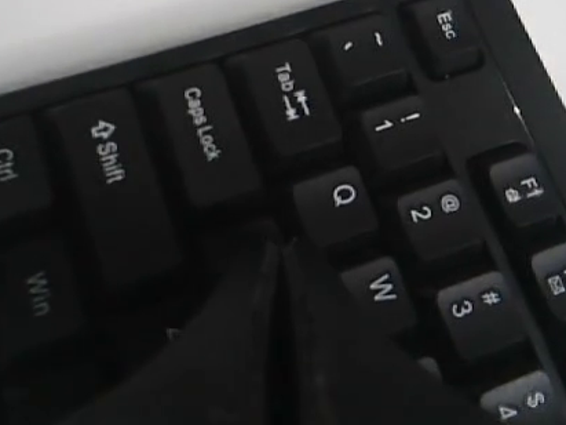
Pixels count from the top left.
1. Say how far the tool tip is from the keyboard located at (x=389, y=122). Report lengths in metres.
0.046 m.
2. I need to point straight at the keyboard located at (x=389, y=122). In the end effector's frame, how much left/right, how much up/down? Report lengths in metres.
0.023 m to the right and 0.028 m up.
